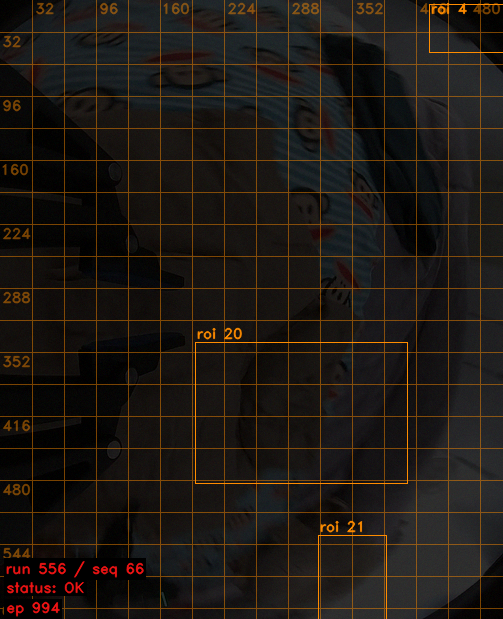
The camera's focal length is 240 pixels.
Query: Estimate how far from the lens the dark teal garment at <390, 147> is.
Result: approx. 26.2 cm
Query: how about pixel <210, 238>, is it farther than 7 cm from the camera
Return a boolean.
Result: true
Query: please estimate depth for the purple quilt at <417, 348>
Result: approx. 45.8 cm
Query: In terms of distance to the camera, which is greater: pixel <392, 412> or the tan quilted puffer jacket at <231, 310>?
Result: pixel <392, 412>
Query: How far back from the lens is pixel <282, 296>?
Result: approx. 21.5 cm
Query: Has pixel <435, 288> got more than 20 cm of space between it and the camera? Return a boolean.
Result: true
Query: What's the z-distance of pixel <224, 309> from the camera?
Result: approx. 18.7 cm
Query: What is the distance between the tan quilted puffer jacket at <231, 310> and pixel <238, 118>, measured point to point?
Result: approx. 16.4 cm
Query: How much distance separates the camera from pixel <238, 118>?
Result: approx. 15.0 cm
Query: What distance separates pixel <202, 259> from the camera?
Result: approx. 16.7 cm
